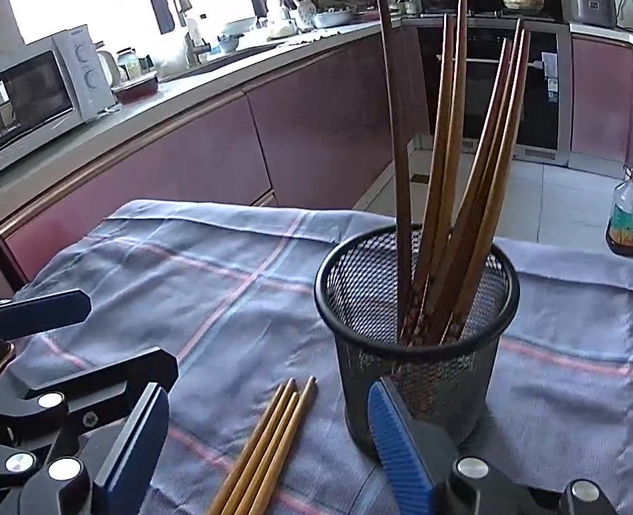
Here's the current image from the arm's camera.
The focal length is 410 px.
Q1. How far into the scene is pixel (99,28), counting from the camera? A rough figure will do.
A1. 125 cm

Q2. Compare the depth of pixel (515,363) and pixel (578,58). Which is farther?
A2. Pixel (578,58)

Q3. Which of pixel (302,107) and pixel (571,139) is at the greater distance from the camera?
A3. Pixel (571,139)

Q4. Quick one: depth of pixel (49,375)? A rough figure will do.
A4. 28 cm

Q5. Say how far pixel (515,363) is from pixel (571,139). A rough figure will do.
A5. 217 cm

